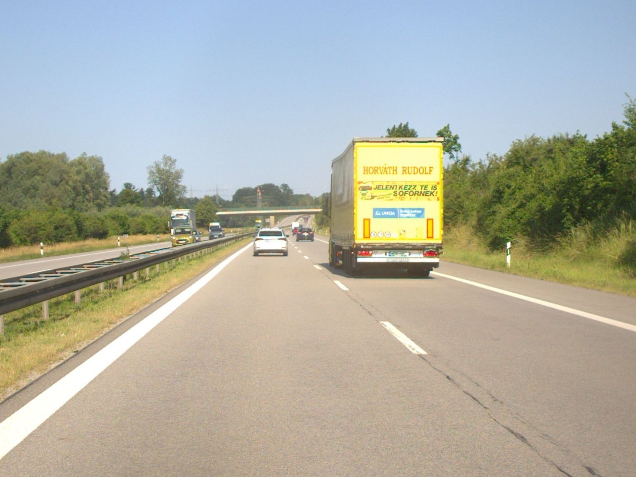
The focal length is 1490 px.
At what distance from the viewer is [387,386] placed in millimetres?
13879

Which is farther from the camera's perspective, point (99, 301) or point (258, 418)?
point (99, 301)

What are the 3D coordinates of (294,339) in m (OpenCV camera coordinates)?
(-0.30, 1.31, 19.50)

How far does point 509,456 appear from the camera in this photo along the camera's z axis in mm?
9867

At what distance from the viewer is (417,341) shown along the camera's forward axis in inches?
752

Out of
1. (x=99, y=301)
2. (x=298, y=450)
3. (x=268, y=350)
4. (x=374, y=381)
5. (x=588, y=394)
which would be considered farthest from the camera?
(x=99, y=301)

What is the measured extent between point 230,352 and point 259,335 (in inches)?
99.9

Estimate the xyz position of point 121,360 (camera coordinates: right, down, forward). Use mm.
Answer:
(-2166, 1334, 16403)

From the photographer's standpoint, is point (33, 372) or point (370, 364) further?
point (370, 364)

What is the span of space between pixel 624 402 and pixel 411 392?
6.14ft

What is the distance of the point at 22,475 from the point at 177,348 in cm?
900

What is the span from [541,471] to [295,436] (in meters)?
2.07

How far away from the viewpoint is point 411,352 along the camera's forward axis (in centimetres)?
1749

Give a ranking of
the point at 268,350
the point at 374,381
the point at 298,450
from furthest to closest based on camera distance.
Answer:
the point at 268,350 → the point at 374,381 → the point at 298,450

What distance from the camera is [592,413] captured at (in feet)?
39.8

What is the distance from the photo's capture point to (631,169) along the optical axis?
54.8 metres

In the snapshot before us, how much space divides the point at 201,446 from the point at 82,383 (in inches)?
164

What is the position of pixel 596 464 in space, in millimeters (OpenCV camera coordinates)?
(1772, 1427, 9527)

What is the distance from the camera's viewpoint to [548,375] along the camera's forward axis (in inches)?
592

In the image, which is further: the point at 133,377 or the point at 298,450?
the point at 133,377

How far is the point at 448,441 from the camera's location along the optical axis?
34.5 feet

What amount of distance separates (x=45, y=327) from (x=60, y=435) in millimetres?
10392

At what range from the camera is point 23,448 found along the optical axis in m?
9.93
